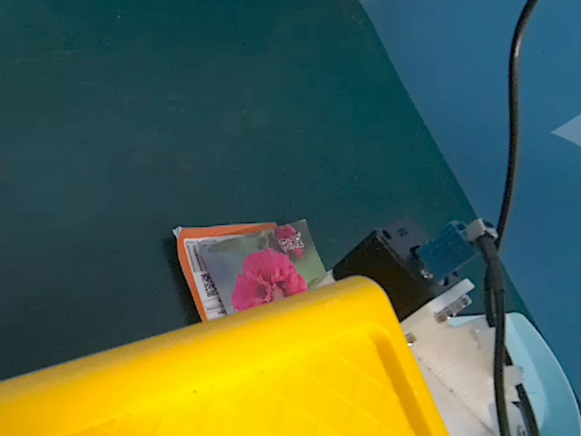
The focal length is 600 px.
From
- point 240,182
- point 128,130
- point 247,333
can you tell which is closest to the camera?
point 247,333

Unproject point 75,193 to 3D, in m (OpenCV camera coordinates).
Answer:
(-0.138, -0.015, 0.371)

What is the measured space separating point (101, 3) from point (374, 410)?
39.7 centimetres

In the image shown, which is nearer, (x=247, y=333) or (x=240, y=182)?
(x=247, y=333)

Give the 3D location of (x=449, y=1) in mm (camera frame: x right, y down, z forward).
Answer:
(148, -210, 737)

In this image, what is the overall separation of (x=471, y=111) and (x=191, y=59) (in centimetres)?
34.9

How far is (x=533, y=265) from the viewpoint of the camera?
2.425 feet

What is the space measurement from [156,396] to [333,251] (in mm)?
401

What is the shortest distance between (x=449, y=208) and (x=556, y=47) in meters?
0.164

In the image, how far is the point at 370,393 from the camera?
181 millimetres

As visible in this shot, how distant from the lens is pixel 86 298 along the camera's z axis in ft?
1.134

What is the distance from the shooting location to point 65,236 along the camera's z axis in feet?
1.158

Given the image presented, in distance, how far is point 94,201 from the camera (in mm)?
379

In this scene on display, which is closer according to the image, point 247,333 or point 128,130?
point 247,333

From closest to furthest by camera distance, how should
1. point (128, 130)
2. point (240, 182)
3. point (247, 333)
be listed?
point (247, 333) → point (128, 130) → point (240, 182)

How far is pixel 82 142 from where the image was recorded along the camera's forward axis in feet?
1.286

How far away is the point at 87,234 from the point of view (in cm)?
36.5

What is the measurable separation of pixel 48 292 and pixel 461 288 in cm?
21.2

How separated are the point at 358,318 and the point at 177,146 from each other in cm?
30.1

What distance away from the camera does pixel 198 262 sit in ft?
1.360

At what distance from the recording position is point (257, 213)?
48.5 cm

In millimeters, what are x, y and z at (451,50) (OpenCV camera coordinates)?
(152, -163, 744)
